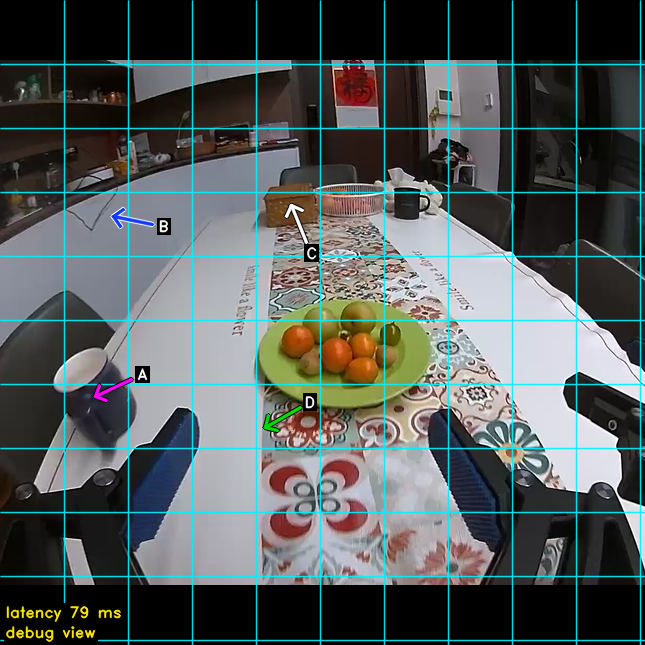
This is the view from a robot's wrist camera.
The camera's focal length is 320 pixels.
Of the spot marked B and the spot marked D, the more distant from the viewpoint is the spot marked B.
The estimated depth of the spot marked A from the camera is 0.271 metres.
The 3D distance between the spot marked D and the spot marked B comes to 1.349 metres.
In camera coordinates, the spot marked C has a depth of 0.926 metres.
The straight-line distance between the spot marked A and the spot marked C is 0.798 metres.
